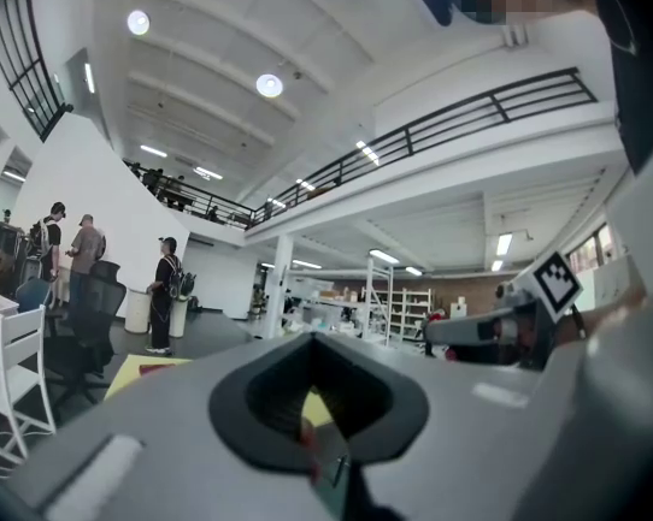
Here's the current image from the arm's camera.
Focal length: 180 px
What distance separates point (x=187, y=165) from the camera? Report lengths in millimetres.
5743mm
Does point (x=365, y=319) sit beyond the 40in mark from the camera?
yes
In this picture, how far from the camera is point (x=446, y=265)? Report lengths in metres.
5.744m
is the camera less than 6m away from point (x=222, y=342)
yes
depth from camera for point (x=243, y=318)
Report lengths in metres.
6.331m
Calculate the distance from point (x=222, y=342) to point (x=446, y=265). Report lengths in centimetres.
679.0cm
